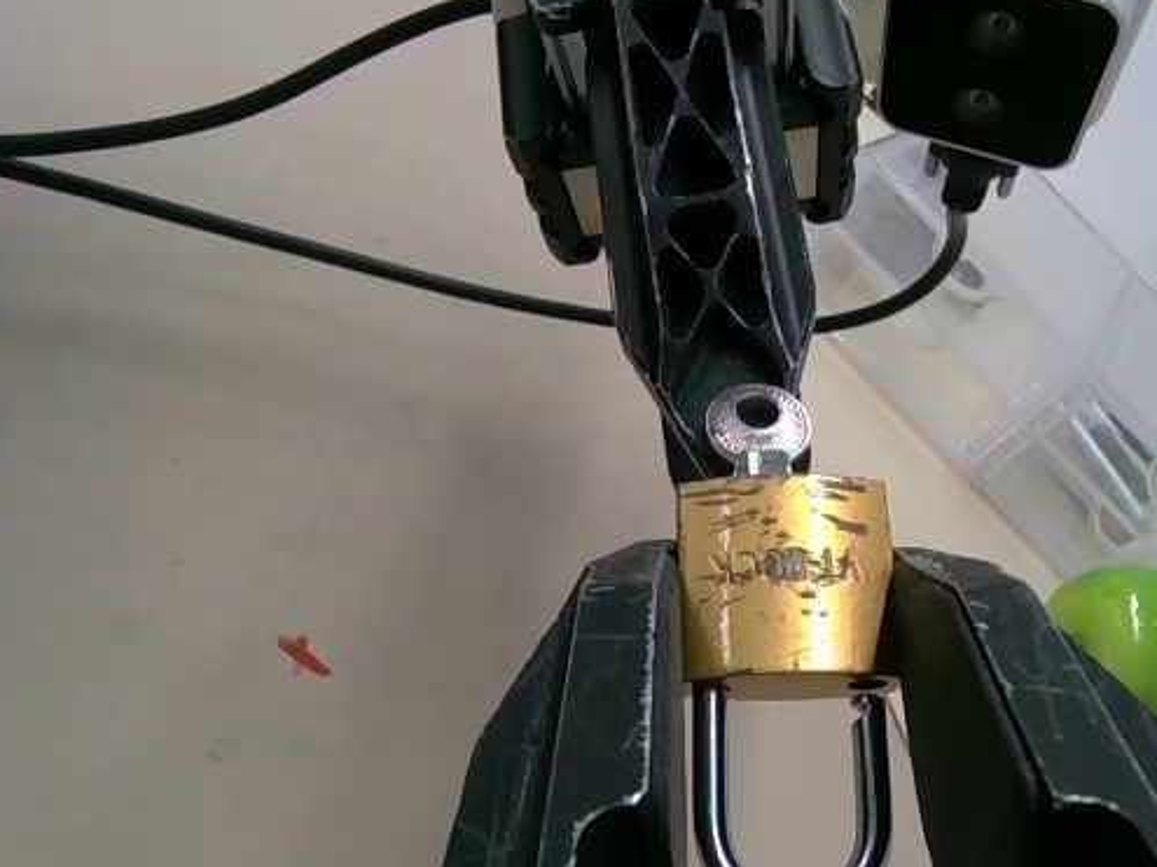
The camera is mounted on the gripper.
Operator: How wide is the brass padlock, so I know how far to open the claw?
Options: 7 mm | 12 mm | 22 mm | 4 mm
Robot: 22 mm
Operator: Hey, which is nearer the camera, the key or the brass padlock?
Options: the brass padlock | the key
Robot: the brass padlock
